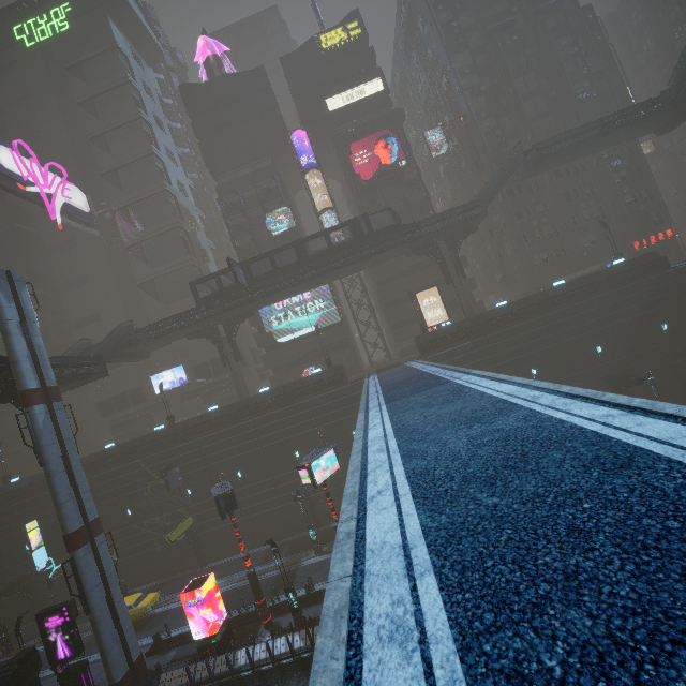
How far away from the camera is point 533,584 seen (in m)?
2.70

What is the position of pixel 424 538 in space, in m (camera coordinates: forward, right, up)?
(3.81, 0.91, -2.17)

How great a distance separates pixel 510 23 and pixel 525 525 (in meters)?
59.8

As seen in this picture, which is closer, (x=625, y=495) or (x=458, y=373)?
(x=625, y=495)

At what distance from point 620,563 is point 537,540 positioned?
0.65m

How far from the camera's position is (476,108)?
42.8 meters

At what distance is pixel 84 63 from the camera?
5338 centimetres

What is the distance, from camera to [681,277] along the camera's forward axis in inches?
1232

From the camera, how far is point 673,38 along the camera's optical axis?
6112 cm

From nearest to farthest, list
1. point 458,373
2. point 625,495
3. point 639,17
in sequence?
point 625,495 → point 458,373 → point 639,17

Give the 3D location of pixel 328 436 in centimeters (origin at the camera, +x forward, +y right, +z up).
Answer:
(3344, -141, -914)

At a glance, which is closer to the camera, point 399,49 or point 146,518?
point 146,518

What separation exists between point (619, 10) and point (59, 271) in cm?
11395

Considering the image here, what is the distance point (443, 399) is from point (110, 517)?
3952cm

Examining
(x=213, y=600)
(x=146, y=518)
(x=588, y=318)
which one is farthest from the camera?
(x=146, y=518)

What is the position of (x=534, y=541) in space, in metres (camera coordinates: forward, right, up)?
(3.16, 1.76, -1.83)

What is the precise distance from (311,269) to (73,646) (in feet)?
105

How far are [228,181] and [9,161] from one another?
24627 mm

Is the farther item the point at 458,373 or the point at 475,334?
the point at 475,334

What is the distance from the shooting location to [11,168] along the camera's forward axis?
40.3 meters

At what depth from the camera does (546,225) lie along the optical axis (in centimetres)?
4319

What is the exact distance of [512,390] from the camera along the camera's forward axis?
8680 millimetres

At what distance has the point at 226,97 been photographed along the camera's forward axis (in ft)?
152
